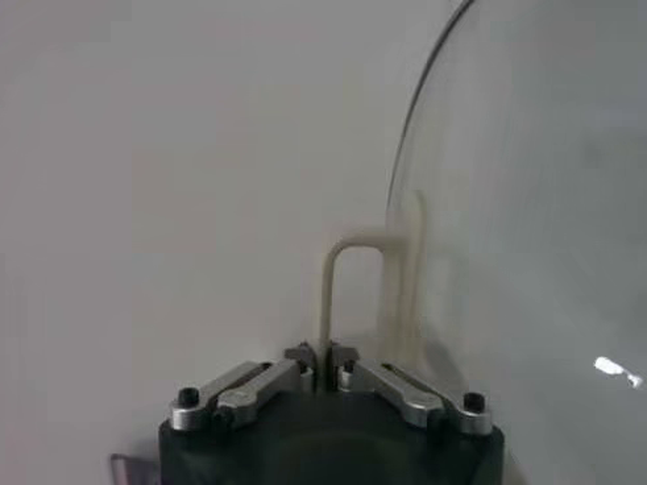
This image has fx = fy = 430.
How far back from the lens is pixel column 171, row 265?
Its depth is about 22.6 in.

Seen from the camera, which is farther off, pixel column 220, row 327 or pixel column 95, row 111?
Looks like pixel column 220, row 327.

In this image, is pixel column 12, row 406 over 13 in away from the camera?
Yep.

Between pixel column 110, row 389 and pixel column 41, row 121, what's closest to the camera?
That would be pixel column 41, row 121.

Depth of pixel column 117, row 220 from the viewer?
The camera is 21.4 in from pixel column 117, row 220.

